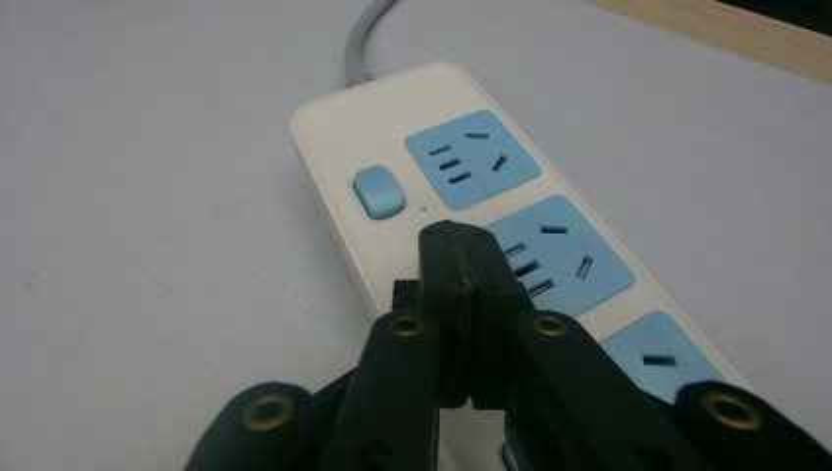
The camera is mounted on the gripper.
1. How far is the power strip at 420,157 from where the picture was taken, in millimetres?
Maybe 135 millimetres.
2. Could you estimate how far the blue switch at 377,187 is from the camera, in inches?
About 5 inches from the camera.
